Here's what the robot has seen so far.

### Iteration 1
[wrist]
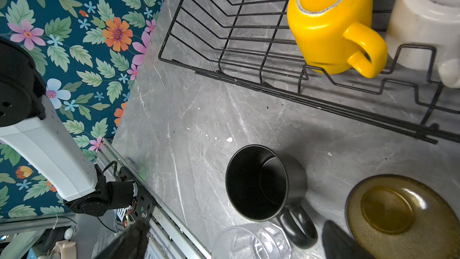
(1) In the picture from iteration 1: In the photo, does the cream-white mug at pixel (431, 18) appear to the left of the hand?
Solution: No.

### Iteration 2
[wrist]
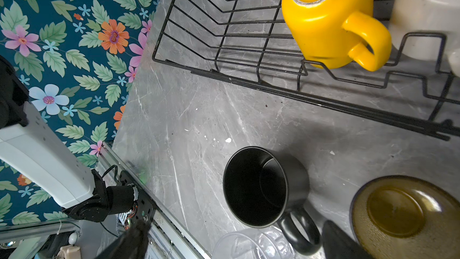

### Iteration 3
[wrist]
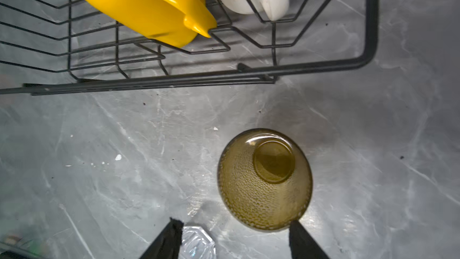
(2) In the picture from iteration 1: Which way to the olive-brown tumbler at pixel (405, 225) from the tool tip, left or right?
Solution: My answer: right.
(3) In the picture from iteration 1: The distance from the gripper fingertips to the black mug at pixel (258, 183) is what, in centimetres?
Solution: Distance is 20.8 cm.
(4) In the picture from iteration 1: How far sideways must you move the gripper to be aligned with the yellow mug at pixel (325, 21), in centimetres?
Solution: It's 9.1 cm right.
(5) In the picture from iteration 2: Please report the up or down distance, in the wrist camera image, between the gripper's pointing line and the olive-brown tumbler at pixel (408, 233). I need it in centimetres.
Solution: Shift 9.1 cm down to line up.
